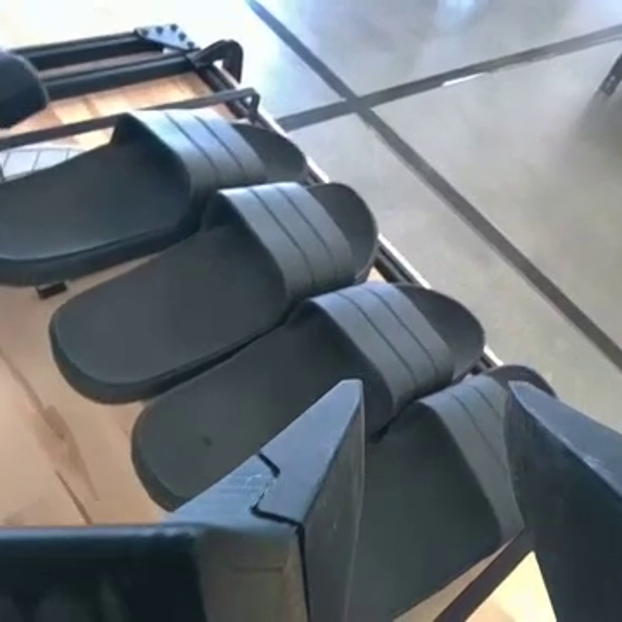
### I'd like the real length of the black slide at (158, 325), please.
Around 24.1 cm long.

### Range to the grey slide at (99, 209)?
I'd say 37.1 cm.

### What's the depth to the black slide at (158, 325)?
That's 33.3 cm.

